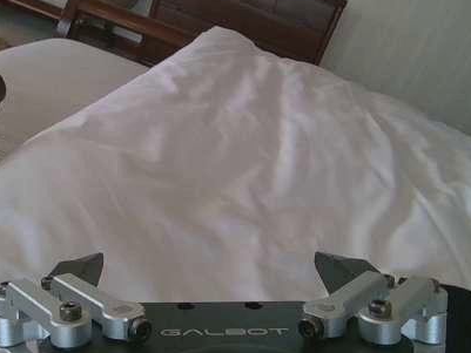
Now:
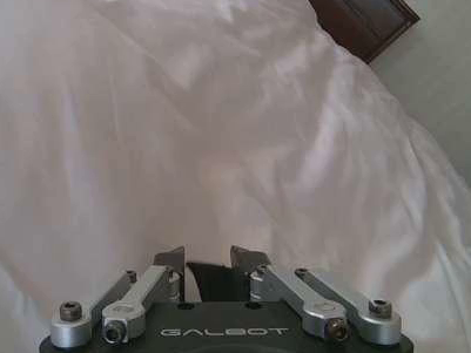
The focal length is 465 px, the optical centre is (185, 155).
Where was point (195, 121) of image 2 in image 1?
[173, 181]
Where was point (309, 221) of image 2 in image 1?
[291, 216]
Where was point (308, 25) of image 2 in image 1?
[247, 55]
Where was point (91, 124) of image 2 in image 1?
[102, 215]
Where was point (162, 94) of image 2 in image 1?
[142, 174]
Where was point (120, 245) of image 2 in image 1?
[150, 281]
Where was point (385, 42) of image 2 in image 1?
[328, 33]
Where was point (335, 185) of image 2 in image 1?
[306, 181]
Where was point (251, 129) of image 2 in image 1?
[221, 168]
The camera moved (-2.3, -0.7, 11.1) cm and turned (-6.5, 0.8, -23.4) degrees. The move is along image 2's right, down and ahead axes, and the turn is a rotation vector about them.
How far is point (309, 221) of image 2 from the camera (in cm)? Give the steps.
In image 1: (291, 216)
Lens distortion: small
Without the rotation = (291, 216) rotated by (6.5, -0.8, 23.4) degrees = (261, 199)
Parallax in x = 261 - 309 = -48 px
Pixels from centre = 261 - 185 = 76 px
Depth = (focal length * move right - pixels from centre * move ahead) / parallax = (465 * (-2.3) - 76 * 11.1) / (-48) = (-1069.5 - 843.6) / (-48) = -1913.1 / (-48) = 39.9 cm
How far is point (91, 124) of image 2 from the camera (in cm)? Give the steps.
In image 1: (102, 215)
Lens distortion: small
Without the rotation = (102, 215) rotated by (6.5, -0.8, 23.4) degrees = (89, 124)
Parallax in x = 89 - 91 = -2 px, too small to triangulate
Estimated depth ≈ 22.4 cm
